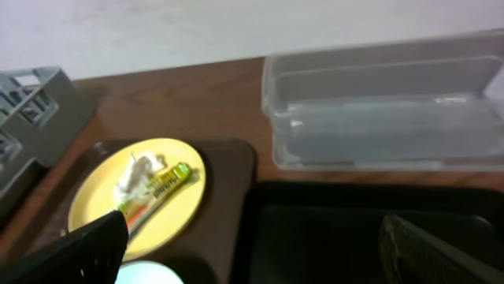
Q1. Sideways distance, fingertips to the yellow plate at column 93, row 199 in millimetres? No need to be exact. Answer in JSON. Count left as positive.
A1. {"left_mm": 220}

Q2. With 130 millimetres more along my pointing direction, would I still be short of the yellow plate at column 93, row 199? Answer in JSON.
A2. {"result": true}

